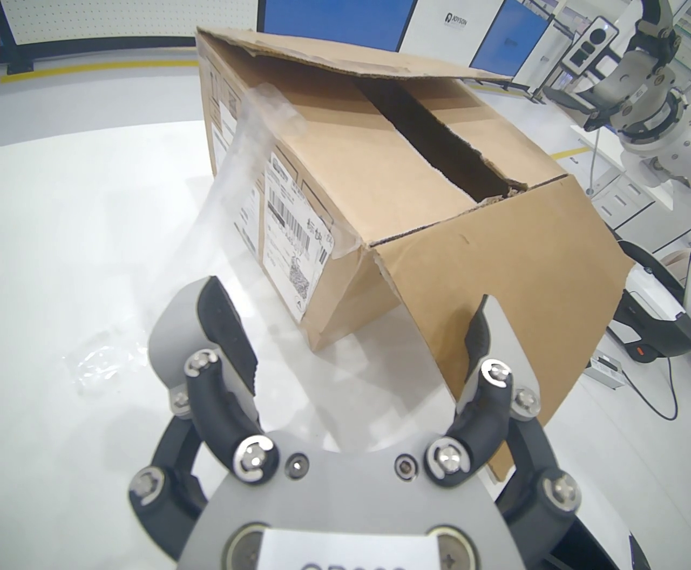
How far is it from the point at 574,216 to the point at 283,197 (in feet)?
0.84

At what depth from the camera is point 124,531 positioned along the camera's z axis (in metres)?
0.15

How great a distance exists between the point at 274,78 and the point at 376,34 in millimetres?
3132

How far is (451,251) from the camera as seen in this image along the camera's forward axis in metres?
0.13

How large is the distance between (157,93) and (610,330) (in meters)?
3.05

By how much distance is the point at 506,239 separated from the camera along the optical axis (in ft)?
0.52

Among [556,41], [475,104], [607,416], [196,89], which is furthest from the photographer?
[556,41]

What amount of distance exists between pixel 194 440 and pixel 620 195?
11.039ft

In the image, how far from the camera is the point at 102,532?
14.6 cm

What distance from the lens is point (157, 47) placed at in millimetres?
1600

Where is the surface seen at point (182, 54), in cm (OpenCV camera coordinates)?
(-121.0, -164.4, 169.5)

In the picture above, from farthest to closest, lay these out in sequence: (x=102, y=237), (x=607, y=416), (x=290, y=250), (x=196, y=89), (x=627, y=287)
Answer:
(x=196, y=89) > (x=627, y=287) > (x=607, y=416) > (x=102, y=237) > (x=290, y=250)

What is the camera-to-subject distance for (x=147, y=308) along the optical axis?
0.23 m

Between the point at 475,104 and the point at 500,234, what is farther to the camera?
the point at 475,104

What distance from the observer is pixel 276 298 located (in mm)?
271

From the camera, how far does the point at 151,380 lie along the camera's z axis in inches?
7.86

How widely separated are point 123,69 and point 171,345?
91.89 inches

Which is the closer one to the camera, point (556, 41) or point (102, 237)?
point (102, 237)

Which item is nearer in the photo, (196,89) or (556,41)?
(196,89)

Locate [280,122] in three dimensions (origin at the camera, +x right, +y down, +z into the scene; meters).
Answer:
(-0.041, -0.095, 0.147)

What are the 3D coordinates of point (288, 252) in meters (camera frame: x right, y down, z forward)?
(-0.049, -0.026, 0.198)

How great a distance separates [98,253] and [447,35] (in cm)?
400.5

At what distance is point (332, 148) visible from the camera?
154mm
